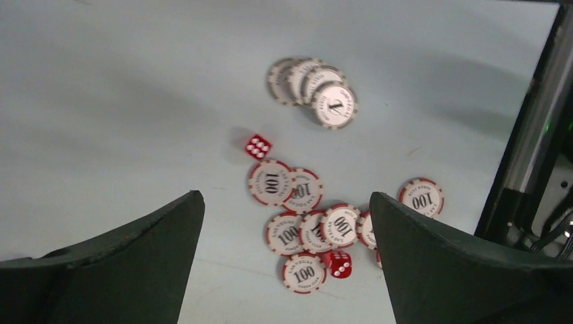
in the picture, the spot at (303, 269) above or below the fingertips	below
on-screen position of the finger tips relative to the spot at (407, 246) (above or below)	above
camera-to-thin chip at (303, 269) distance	0.257 metres
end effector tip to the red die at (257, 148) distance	0.093 metres
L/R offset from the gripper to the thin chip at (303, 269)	0.016 metres right
